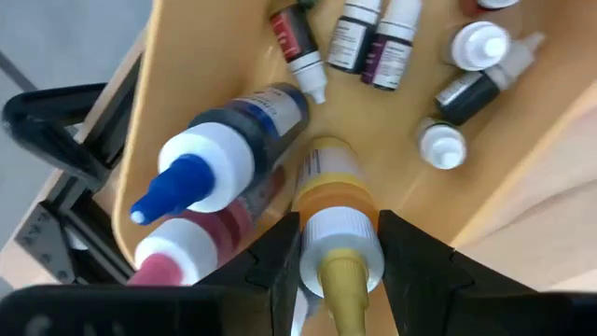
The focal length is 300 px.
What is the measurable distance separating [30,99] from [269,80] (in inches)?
6.60

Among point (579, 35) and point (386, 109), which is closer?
point (579, 35)

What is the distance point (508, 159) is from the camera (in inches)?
4.64

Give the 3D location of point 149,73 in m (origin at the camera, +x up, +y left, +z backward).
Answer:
(0.033, 0.051, -0.101)

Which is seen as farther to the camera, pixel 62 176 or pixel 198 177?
pixel 62 176

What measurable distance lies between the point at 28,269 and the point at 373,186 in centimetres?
35.9

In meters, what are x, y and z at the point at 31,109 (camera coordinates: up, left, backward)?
(0.040, 0.177, -0.195)

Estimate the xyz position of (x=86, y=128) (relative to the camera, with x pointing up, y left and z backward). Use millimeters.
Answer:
(28, 144, -201)

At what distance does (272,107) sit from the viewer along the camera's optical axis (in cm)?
12.4

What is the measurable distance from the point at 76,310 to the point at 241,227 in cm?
9.7

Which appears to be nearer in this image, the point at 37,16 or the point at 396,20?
the point at 396,20

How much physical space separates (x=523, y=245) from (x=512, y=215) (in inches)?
0.82

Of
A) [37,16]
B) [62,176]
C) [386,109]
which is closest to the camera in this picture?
[386,109]

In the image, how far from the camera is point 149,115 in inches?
4.41

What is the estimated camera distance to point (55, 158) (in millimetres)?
188

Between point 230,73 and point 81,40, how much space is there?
3.947 feet

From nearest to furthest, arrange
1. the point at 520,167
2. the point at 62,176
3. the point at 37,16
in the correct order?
the point at 520,167
the point at 62,176
the point at 37,16

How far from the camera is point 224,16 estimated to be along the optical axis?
12.0 cm

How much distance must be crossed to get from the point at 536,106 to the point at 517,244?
92 mm

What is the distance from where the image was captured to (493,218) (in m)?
0.169

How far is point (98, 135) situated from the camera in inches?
7.74

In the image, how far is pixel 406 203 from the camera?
0.177 m

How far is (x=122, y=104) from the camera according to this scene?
0.604 ft
